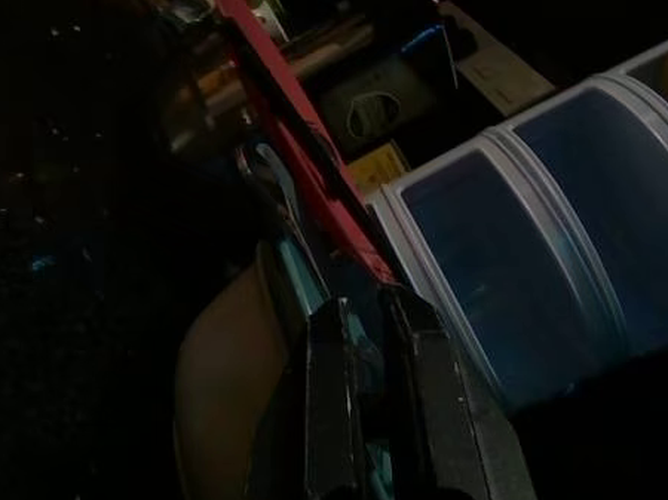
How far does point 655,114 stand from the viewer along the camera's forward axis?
50.3cm

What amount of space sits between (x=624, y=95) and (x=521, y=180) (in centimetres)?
12.4

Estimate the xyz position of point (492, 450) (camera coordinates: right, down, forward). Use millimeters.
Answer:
(19, 24, 74)

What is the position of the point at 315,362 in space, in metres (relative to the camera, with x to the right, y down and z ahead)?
(-0.003, 0.016, 0.088)

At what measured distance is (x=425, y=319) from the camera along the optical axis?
0.10 metres

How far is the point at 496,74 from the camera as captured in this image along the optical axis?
1039 millimetres

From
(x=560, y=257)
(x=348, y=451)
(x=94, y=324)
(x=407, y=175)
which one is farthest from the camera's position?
(x=407, y=175)

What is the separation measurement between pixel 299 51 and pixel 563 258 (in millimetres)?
453

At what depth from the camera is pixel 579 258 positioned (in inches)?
18.74

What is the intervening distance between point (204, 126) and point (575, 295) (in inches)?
12.63

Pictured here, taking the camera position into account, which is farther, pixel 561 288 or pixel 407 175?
pixel 407 175

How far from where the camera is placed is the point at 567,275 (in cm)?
47.5

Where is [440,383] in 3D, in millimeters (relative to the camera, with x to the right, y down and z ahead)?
(14, 18, 82)

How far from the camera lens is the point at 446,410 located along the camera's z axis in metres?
0.08

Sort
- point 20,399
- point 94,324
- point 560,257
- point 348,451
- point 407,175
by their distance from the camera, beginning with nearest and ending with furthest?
1. point 348,451
2. point 20,399
3. point 94,324
4. point 560,257
5. point 407,175

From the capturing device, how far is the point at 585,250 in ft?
1.55

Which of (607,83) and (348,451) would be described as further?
(607,83)

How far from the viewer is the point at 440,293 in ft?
1.58

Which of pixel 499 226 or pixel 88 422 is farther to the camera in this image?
pixel 499 226

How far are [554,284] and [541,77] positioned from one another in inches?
24.98

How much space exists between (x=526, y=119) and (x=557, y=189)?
0.12 metres

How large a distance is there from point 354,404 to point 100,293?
0.536 ft

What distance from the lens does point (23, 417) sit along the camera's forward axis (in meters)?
0.16
